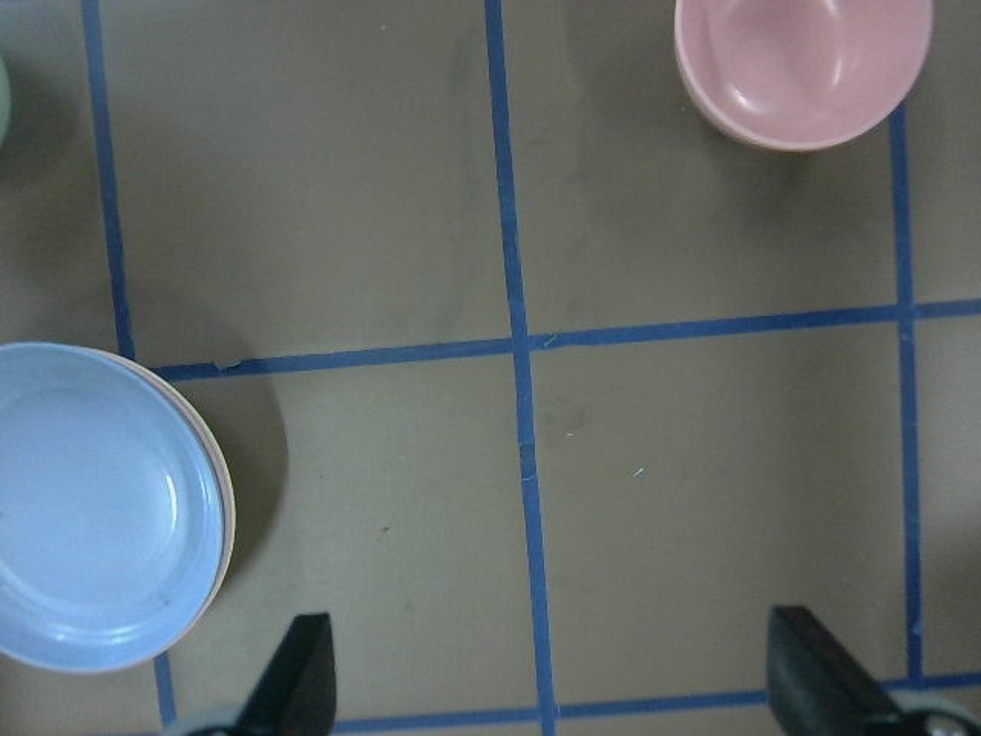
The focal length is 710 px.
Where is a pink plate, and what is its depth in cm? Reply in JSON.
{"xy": [791, 75], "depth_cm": 42.1}
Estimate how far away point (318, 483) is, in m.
0.45
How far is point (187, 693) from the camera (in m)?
0.46
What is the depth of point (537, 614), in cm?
45.3
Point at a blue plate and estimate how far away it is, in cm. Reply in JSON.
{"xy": [111, 494], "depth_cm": 44.7}
